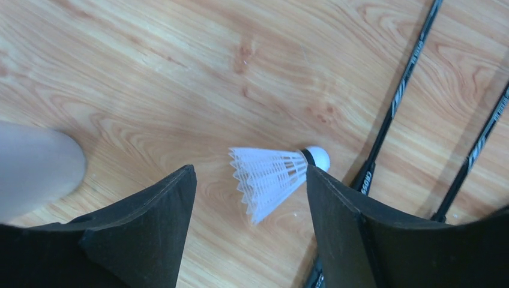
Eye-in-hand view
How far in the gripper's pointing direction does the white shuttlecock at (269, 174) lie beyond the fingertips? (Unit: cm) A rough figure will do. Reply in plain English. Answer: Along the tool axis, the white shuttlecock at (269, 174) sits beyond the tool tip by 4 centimetres.
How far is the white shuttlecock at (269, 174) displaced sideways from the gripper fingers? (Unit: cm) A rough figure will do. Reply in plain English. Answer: Seen from the wrist camera, the white shuttlecock at (269, 174) is offset from the fingertips by 2 centimetres right.
